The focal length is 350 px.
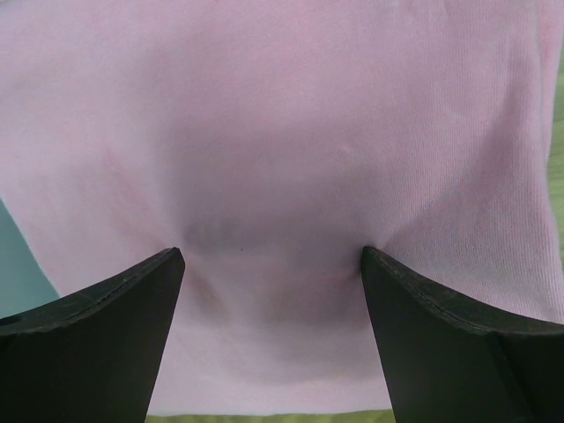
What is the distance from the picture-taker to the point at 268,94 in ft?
0.464

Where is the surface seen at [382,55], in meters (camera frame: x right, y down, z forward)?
(0.036, -0.059, 0.126)

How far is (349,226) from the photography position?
0.487 ft

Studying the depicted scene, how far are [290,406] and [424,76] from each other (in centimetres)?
18.3

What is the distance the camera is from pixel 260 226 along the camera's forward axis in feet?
0.504

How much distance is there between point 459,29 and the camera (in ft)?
0.385

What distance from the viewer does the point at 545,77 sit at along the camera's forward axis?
0.116 meters

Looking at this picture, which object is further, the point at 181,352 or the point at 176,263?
the point at 181,352

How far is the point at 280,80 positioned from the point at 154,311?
100mm

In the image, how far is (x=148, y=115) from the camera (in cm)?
15.9

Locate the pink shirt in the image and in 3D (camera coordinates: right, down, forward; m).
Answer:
(282, 132), at (-0.001, -0.035, 0.142)

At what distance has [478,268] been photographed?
140mm

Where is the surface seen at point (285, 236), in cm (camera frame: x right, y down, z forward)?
(0.0, 0.9, 15.5)

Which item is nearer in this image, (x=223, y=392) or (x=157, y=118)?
(x=157, y=118)

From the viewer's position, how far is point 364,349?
0.174 meters

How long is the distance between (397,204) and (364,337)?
0.073 m

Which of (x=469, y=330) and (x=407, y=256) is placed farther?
(x=407, y=256)

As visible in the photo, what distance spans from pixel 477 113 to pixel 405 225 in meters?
0.049
